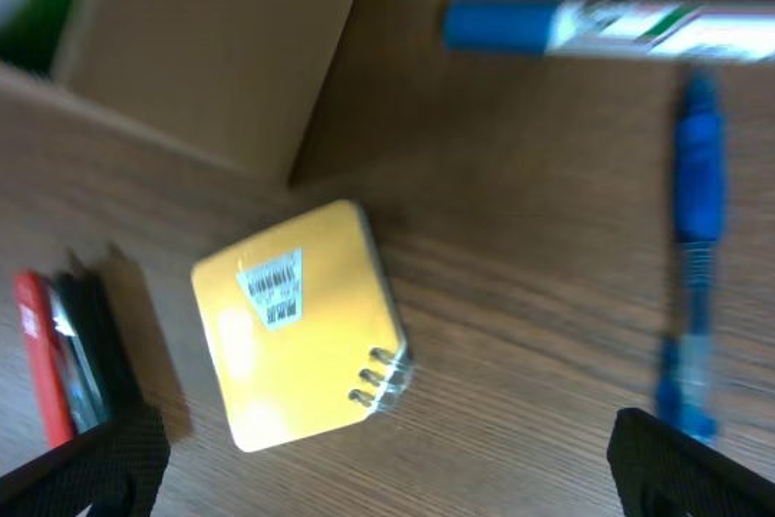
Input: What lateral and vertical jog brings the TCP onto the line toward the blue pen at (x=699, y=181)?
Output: Approximately 9.8 cm to the right and 3.2 cm up.
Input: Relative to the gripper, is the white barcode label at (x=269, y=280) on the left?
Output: yep
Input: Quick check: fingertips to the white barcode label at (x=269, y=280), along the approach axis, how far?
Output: 9.0 cm along the approach axis.
